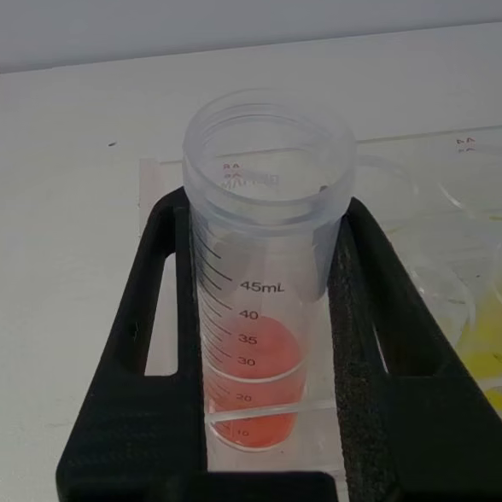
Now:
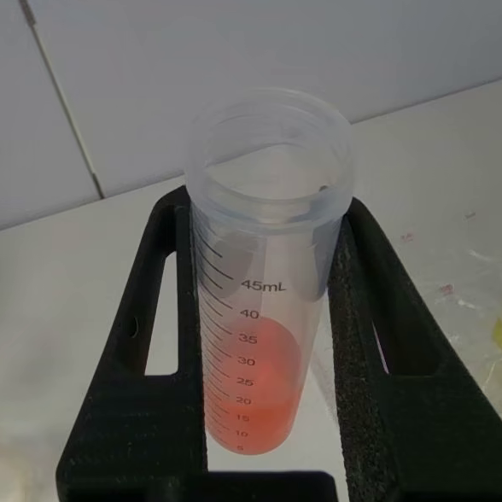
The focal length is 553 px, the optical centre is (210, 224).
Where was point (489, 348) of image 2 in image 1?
hidden
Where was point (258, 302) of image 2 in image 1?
moved
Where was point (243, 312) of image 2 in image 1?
moved
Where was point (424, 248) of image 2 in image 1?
[398, 206]
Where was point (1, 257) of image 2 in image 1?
out of view
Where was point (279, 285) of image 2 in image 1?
moved
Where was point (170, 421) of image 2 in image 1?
on the gripper
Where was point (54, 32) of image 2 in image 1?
out of view
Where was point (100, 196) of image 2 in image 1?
out of view
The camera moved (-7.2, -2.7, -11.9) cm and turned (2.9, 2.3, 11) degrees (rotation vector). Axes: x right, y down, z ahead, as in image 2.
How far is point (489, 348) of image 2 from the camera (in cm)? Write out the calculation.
Match in image 1: hidden, so can't triangulate
Depth by eye ≈ 31.8 cm
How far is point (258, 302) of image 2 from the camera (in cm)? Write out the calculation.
Match in image 1: it moved, so can't triangulate
Depth by eye ≈ 11.3 cm
